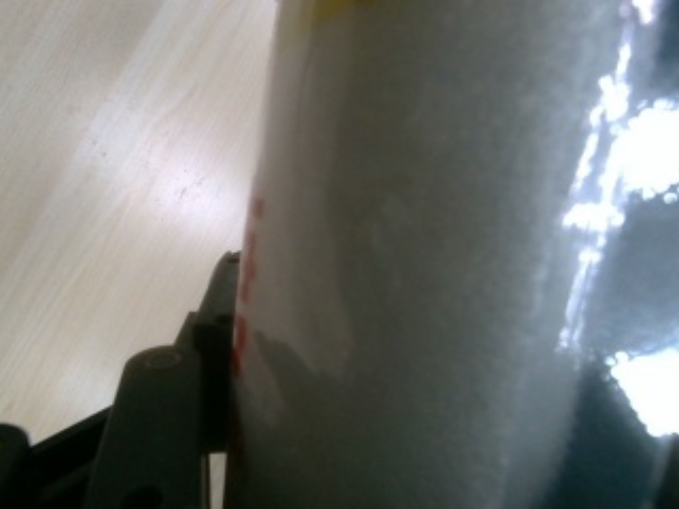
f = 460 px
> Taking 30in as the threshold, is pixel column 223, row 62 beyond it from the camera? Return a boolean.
false
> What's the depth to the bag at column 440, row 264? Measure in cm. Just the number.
5.9
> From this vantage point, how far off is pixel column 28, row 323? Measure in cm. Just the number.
25.8
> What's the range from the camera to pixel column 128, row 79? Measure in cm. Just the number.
24.4
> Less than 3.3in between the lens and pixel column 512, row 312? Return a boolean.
true
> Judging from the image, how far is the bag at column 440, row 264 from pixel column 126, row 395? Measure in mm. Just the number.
49
